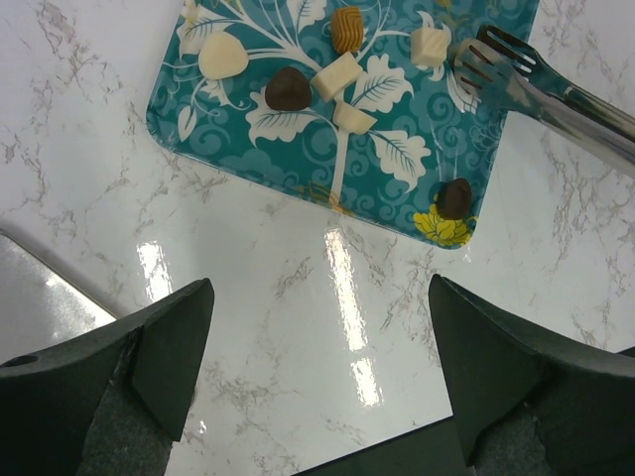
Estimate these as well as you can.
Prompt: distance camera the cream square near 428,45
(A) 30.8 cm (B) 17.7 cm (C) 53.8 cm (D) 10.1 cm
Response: A

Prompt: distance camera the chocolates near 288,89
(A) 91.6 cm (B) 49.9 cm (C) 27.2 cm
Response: C

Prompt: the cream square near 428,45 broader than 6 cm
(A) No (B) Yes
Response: A

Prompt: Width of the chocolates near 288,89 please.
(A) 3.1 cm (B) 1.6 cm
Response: A

